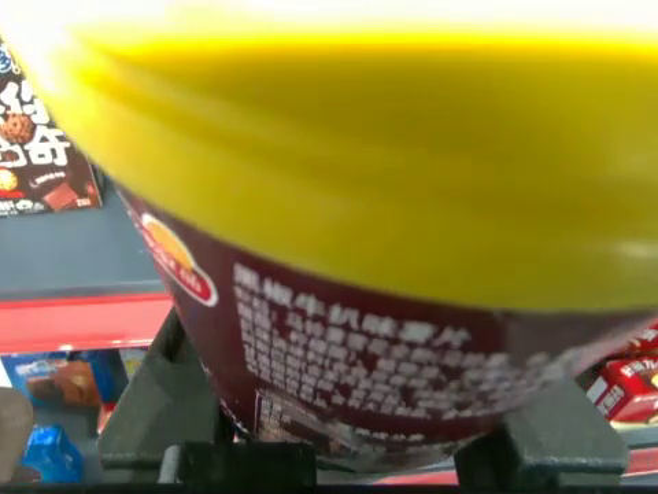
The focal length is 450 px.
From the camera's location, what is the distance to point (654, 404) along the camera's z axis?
2.267ft

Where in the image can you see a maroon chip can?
(379, 206)

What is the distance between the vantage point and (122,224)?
372mm

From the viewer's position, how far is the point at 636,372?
0.689 m

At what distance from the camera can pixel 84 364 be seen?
0.582 meters

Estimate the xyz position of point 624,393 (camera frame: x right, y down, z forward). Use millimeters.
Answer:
(414, 206, 674)

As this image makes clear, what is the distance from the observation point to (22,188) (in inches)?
13.76

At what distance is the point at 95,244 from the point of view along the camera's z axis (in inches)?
13.83

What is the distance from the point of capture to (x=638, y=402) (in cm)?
67.5

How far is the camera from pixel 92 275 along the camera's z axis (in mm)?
328
